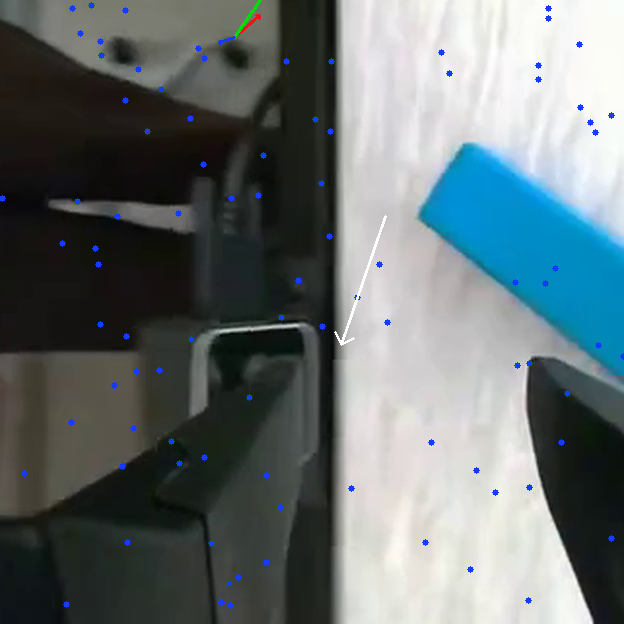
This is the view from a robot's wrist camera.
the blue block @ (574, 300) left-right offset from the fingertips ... 4.0 centimetres to the right
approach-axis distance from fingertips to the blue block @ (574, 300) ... 3.9 centimetres
